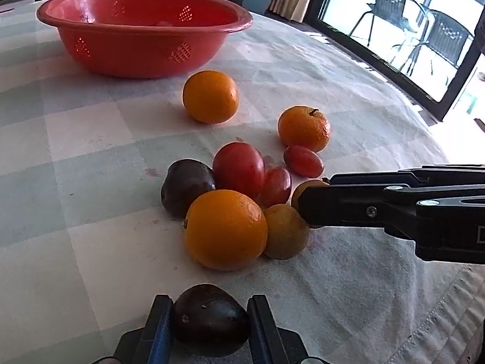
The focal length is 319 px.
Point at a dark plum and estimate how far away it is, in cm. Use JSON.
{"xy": [210, 320], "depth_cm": 10.6}
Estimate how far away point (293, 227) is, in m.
0.147
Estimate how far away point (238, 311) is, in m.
0.112
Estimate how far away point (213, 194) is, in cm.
13.8
